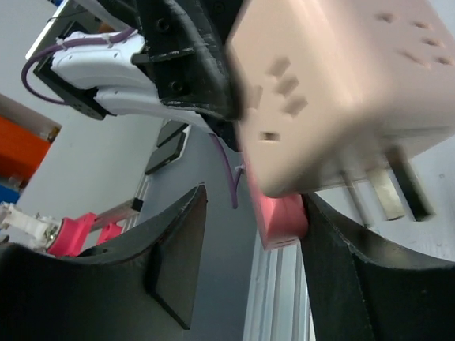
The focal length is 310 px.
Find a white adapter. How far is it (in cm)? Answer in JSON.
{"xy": [353, 72], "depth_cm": 6.8}
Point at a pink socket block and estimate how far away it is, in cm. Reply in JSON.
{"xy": [281, 219], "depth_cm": 11.6}
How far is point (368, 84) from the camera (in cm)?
6.7
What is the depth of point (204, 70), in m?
0.104
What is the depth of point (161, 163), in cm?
78.4
